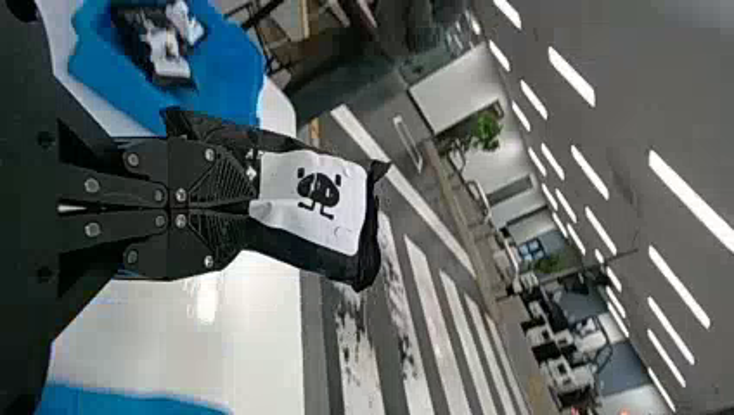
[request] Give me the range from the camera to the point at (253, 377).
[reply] about 43.8 cm
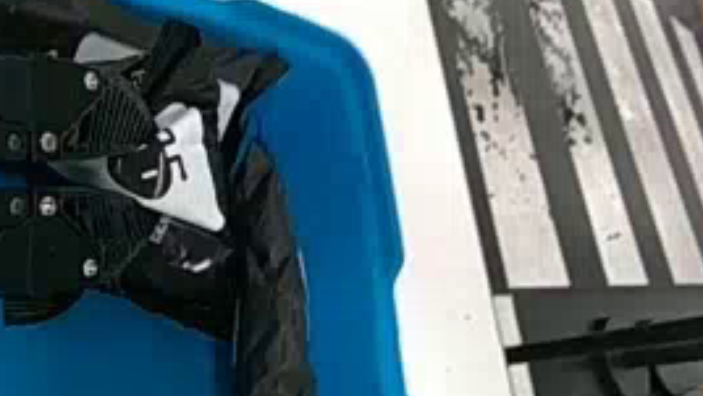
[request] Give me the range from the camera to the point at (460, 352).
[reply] about 38.8 cm
